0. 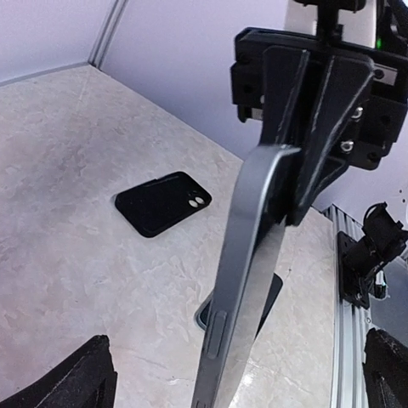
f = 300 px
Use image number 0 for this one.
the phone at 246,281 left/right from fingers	2 millimeters right
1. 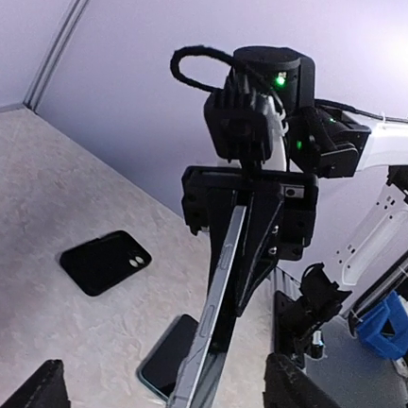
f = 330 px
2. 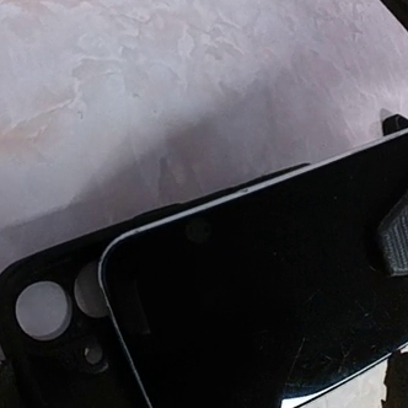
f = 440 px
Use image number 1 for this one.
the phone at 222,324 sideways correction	31 millimeters right
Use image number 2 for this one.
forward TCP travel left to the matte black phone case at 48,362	8 millimeters
